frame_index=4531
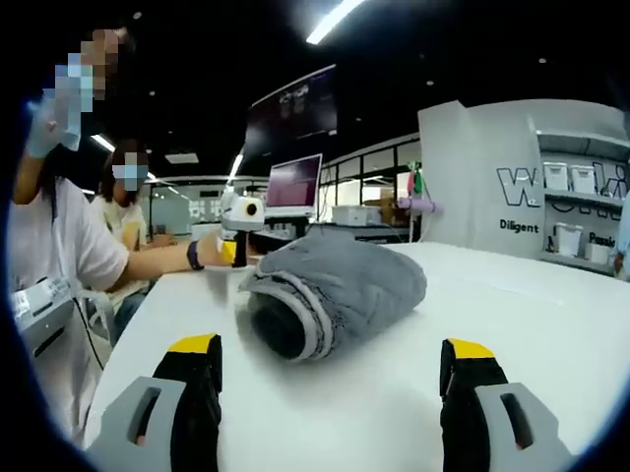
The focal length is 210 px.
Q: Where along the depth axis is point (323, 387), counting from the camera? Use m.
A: Approximately 0.124 meters.
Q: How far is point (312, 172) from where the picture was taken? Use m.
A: The depth is 0.814 meters.
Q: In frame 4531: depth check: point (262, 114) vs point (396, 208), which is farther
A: Point (396, 208) is deeper.
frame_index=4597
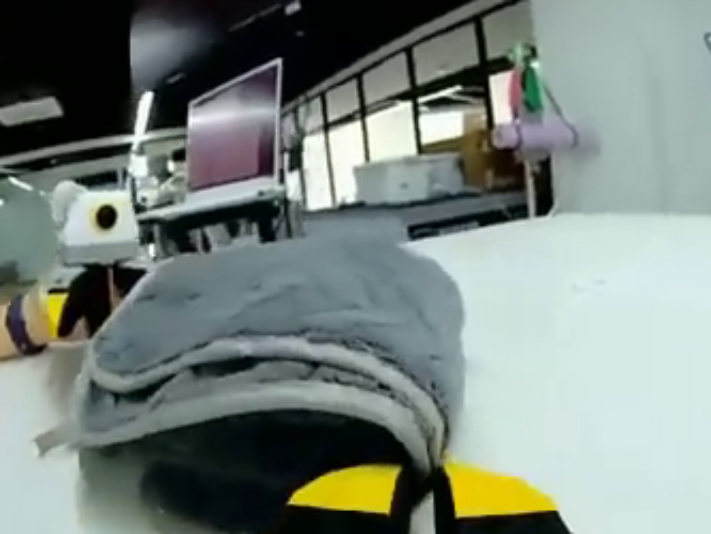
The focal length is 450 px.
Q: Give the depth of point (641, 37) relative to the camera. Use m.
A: 1.931 meters.
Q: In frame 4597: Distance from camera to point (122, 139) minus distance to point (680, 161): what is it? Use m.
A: Around 4.051 meters deeper.
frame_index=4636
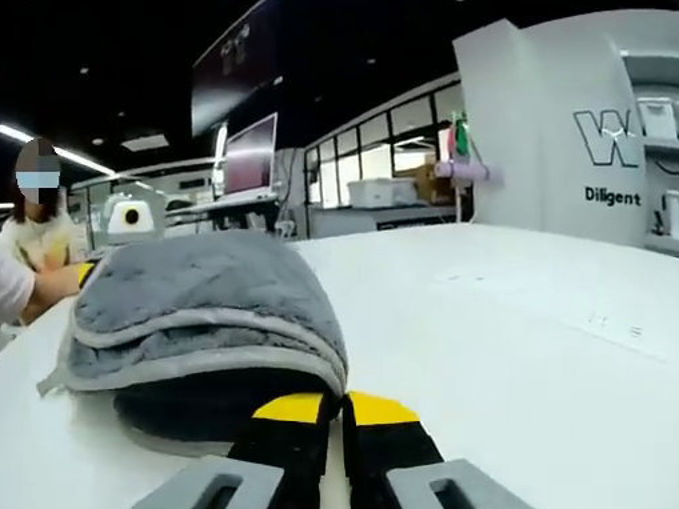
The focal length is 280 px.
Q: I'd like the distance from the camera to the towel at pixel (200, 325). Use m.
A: 0.091 meters, roughly.
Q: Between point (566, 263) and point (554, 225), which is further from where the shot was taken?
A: Point (554, 225) is the more distant one.
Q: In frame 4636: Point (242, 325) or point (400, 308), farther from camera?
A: Probably point (400, 308).
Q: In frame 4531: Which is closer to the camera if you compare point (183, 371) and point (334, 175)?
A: Point (183, 371) is closer.
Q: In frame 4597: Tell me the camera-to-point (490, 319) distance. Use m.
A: About 0.347 meters from the camera.
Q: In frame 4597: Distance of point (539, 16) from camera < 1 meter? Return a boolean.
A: false
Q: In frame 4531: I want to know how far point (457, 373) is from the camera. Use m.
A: Its depth is about 0.064 meters.
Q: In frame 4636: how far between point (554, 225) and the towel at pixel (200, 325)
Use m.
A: Approximately 2.586 meters.
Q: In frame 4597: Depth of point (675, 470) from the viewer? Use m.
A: Maybe 0.124 meters.
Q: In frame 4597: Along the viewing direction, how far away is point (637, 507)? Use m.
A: That's 0.115 meters.
